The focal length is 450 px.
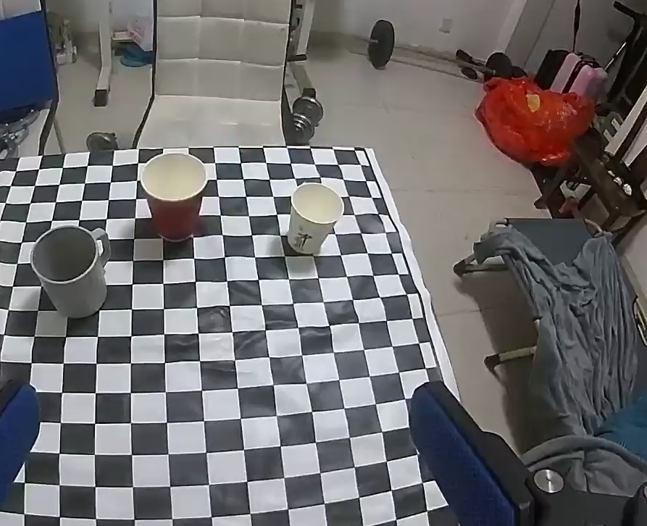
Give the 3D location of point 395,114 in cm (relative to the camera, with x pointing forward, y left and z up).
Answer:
(232.6, -41.5, 79.8)

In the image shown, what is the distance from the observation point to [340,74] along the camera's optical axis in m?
2.431

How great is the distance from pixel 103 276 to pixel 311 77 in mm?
2113

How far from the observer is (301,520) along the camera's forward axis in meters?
0.465

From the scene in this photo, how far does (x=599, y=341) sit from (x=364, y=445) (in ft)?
4.452

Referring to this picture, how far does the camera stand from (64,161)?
2.176 feet

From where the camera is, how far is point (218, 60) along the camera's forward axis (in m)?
1.241

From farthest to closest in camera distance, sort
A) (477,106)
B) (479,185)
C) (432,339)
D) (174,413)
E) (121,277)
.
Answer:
1. (477,106)
2. (479,185)
3. (432,339)
4. (121,277)
5. (174,413)

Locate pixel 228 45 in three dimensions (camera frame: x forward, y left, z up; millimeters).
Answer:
(1211, 261, 658)

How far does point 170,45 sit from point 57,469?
1.187 metres

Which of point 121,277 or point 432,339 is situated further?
point 432,339

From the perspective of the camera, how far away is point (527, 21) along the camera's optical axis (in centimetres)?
266.4

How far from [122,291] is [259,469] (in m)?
0.301

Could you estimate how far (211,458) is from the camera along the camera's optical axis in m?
0.480

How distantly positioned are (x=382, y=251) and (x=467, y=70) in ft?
8.916

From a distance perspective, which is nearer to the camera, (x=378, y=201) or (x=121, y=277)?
(x=121, y=277)

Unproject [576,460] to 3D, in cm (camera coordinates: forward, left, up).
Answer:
(109.6, -79.8, -57.5)

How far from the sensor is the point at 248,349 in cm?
57.1

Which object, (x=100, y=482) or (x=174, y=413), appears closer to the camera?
(x=100, y=482)

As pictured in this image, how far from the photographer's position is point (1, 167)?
0.621m

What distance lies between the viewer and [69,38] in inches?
76.69

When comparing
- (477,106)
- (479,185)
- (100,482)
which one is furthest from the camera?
(477,106)

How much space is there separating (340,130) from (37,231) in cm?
173.0
